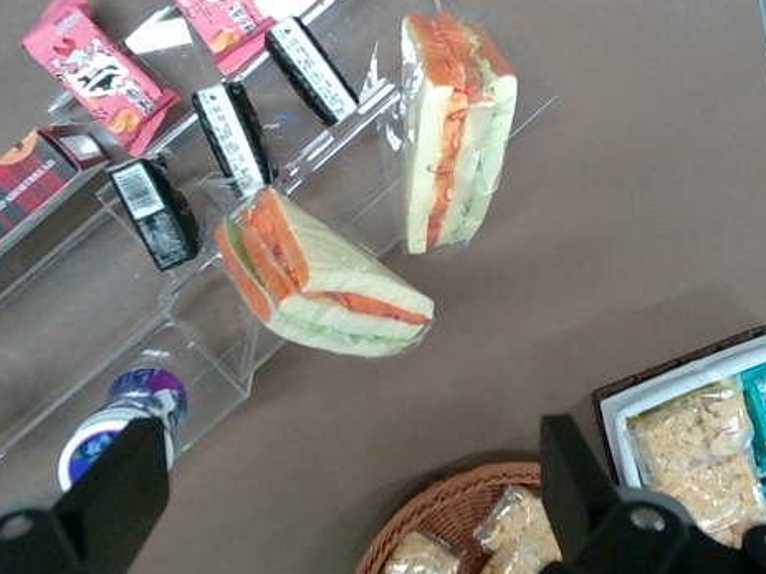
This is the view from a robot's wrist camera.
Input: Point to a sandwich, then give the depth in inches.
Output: (445,133), 13.0 in
